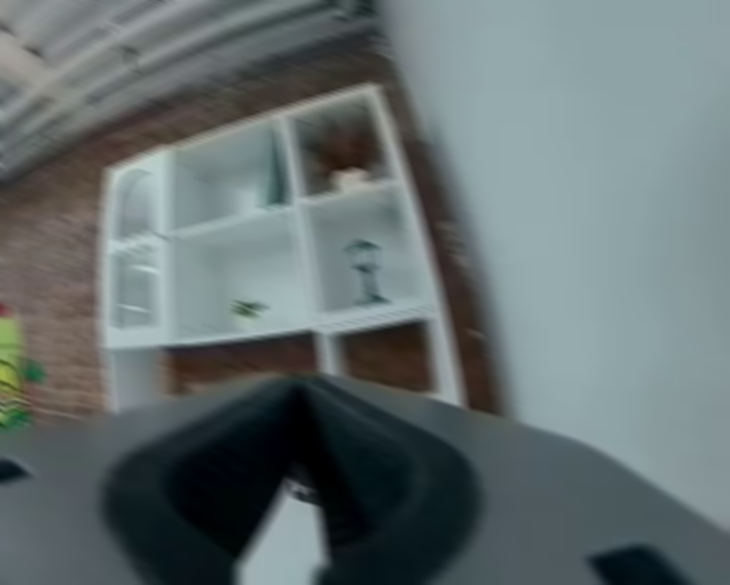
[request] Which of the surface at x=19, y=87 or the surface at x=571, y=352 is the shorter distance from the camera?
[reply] surface at x=571, y=352
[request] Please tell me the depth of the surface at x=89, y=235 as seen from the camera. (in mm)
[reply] 1176
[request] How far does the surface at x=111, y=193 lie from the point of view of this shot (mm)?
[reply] 824
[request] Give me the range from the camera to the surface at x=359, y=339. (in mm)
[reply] 1072
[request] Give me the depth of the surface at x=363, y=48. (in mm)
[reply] 1180
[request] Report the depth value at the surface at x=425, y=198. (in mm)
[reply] 1103
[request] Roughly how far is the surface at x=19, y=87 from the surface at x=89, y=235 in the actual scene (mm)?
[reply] 1099
